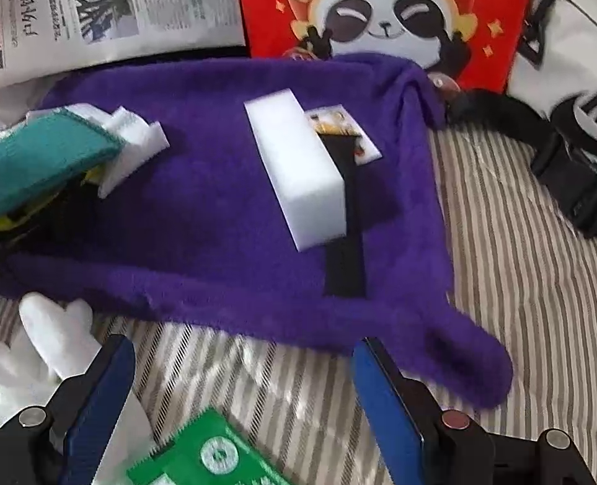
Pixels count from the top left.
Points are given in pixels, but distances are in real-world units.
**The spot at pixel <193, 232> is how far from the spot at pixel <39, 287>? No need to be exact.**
The direct distance between the spot at pixel <39, 287> and the spot at pixel <193, 232> works out to 10 cm.

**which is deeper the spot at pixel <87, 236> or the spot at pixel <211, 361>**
Between the spot at pixel <87, 236> and the spot at pixel <211, 361>, the more distant from the lens is the spot at pixel <87, 236>.

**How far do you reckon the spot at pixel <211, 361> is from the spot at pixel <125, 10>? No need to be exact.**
The estimated distance from the spot at pixel <125, 10> to the spot at pixel <211, 361> is 29 cm.

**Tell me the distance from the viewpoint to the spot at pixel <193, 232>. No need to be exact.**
The camera's distance to the spot at pixel <193, 232> comes out to 23 cm.

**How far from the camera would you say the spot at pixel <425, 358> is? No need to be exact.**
The z-distance from the camera to the spot at pixel <425, 358> is 17 cm.

